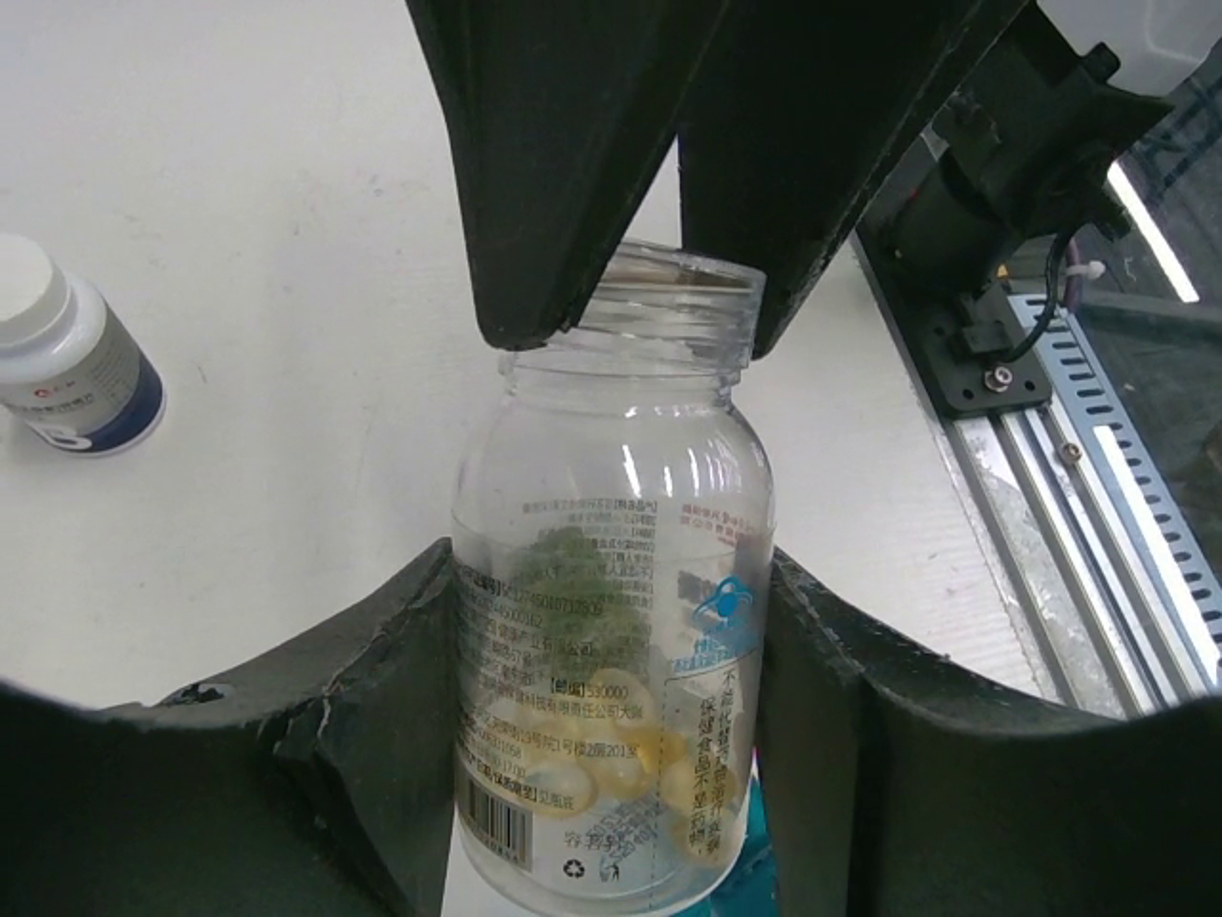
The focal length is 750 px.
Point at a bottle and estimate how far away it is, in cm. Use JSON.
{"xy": [613, 497], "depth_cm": 9.8}
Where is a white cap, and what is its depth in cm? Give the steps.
Position in the image: (35, 291)
Opposite edges: (35, 243), (35, 335)
Size in pixels = 335 − 243 = 92 px
Real size ≈ 3.1 cm
Distance from the camera = focal length × real size ÷ size in pixels = 750 × 3.1 ÷ 92 = 25.3 cm
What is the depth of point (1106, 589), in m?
0.365
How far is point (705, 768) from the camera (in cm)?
10.7
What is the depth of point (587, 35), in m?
0.075
